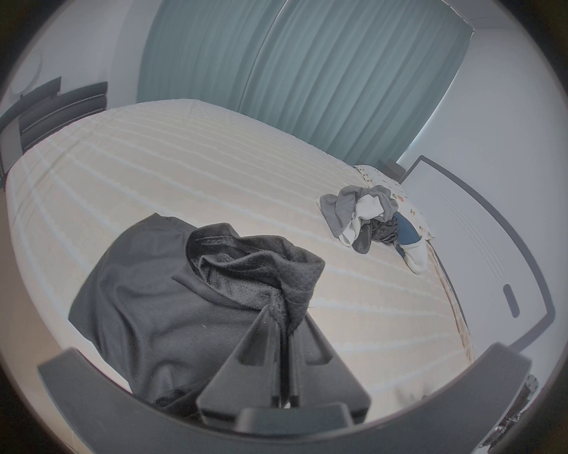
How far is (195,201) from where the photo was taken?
277 millimetres

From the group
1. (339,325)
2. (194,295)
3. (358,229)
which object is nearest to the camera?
(194,295)

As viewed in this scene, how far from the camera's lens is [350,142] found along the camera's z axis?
1329 millimetres

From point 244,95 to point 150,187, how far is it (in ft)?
4.960

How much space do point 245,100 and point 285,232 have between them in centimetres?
157.2

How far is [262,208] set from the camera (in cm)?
34.4

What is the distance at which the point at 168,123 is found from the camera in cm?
46.5

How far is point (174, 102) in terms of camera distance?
73.0cm

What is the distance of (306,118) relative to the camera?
125.7 cm

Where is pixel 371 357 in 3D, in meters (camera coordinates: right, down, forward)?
(0.155, 0.229, 0.195)

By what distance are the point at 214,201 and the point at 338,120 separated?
1.473 meters

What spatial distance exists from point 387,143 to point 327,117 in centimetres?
68.5

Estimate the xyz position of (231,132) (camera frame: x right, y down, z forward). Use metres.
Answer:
(-0.243, -0.442, 0.625)

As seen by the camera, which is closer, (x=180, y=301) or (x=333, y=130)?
(x=180, y=301)

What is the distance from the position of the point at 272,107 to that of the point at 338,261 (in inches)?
60.41

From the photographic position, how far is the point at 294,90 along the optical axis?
110.8cm

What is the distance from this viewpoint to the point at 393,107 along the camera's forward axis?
3.282 feet

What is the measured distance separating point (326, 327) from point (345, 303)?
67mm

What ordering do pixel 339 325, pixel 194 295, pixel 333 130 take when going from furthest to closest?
1. pixel 333 130
2. pixel 339 325
3. pixel 194 295

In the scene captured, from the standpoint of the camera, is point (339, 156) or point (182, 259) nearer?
point (182, 259)

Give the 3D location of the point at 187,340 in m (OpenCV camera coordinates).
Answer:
(-0.096, 0.112, 0.115)

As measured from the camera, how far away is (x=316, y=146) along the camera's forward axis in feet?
4.630

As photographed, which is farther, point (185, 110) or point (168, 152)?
point (185, 110)
